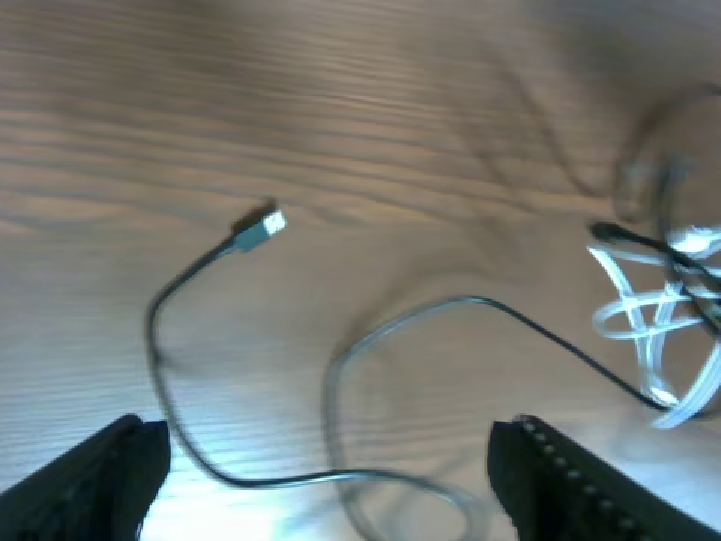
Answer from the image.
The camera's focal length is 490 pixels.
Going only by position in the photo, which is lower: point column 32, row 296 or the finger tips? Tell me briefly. In the photo, the finger tips appear lower than point column 32, row 296.
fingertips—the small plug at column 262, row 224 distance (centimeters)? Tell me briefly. About 23.9 centimeters straight-line.
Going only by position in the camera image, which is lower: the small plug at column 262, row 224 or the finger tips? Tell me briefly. The finger tips are lower in the camera image.
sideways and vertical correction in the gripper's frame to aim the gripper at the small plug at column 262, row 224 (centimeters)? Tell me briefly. Go 4.6 centimeters to the left and 4.2 centimeters down.
